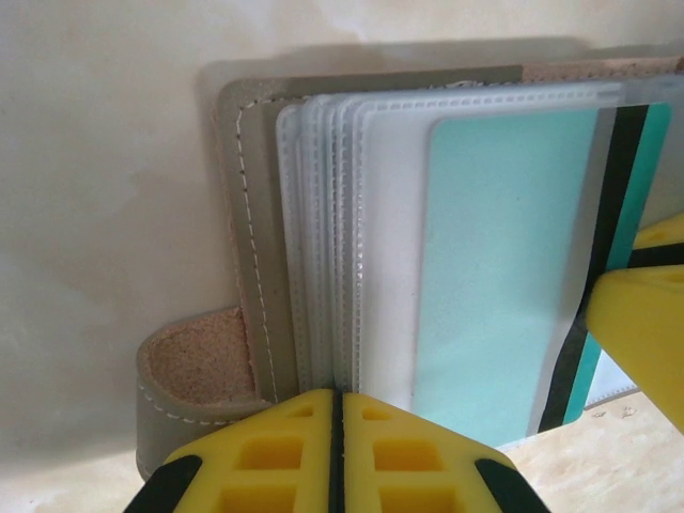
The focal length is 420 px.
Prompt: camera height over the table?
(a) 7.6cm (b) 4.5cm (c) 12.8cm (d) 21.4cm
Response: a

